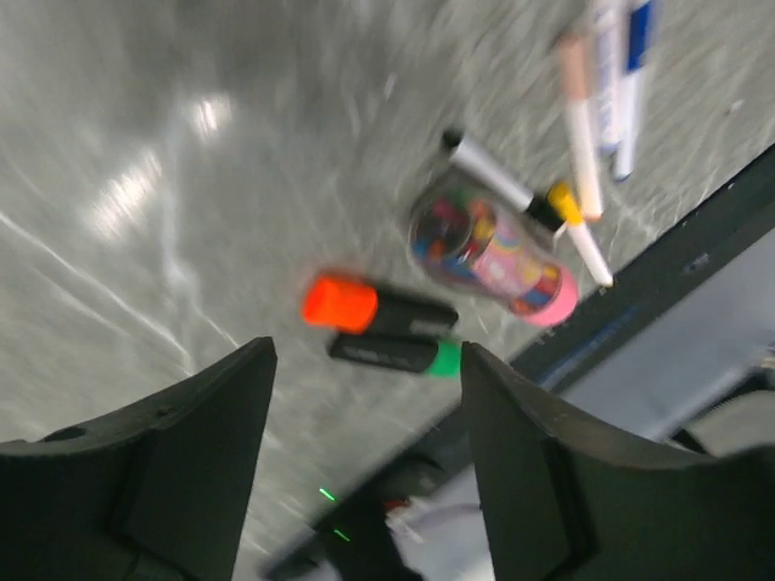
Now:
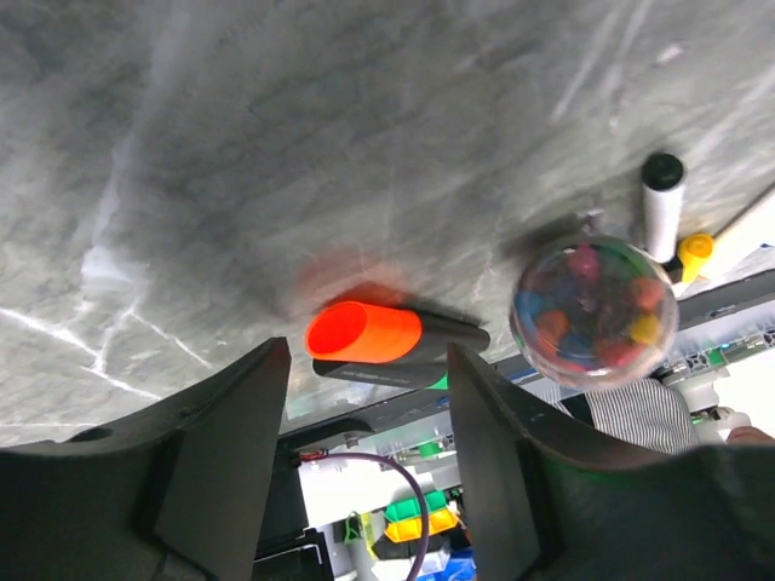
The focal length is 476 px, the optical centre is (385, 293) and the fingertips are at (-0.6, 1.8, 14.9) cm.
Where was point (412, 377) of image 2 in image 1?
[407, 354]
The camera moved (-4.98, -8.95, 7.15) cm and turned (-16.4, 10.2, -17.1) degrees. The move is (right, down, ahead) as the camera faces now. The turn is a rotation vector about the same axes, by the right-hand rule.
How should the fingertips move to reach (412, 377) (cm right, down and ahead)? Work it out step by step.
Same point in image 1: (407, 354)
Lens distortion: small
Without the rotation = (407, 354) rotated by (16.4, -10.2, 17.1) degrees = (324, 209)
Disparity in y = 209 - 377 = -168 px
Pixels from centre = 209 - 293 = -84 px
Depth = (focal length * move down - pixels from centre * move ahead) / disparity = (476 * (-8.95) - (-84) * 7.15) / (-168) = (-4260.2 - (-600.6)) / (-168) = -3659.6 / (-168) = 21.8 cm
Right of the camera = (x - centre x) * depth / focal length = (412 - 385) * 21.8 / 476 = 1.2 cm
Down from the camera = (y - centre y) * depth / focal length = (377 - 293) * 21.8 / 476 = 3.8 cm
From the fingertips = (right, down, depth) - fingertips = (1.2, 3.8, 21.8) - (-0.6, 1.8, 14.9) = (1.8, 2.0, 6.9) cm
Between the fingers? no
